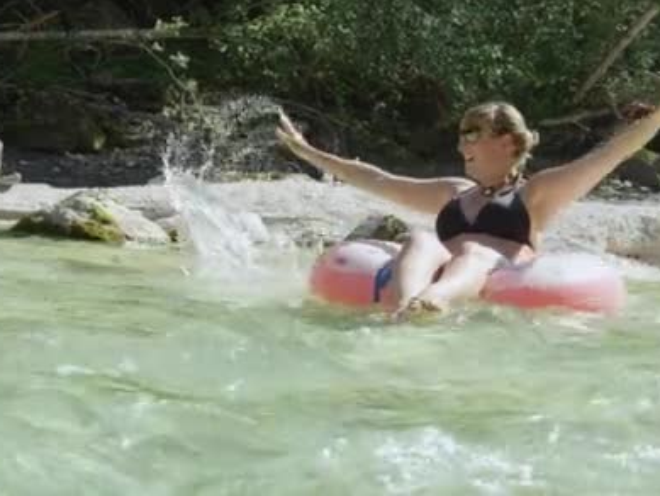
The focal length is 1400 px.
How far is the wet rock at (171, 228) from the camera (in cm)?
896.1
